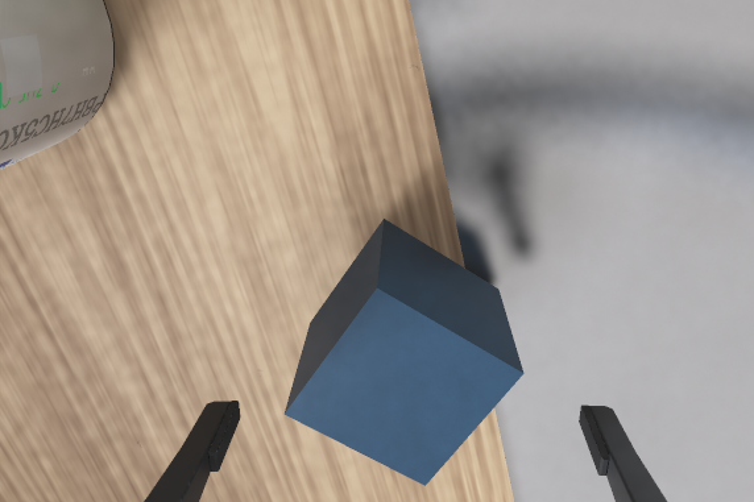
The gripper should point straight at pixel (418, 257). How far must it move in each in-plane direction, in m? A rough figure will do.
right: 0.00, then up: 0.03
How deep is pixel (174, 327) relative to the fingertips, in the gripper's pointing direction, in m? A rough figure will do. Just the number.
0.04
Am I, at my fingertips, closer than 0.04 m to the cube at (405, 356)? Reply YES or NO.
YES.
What is the two-direction offset between the gripper axis and pixel (624, 417), in m? A rough figure will do.
right: 0.08, then down: 0.04
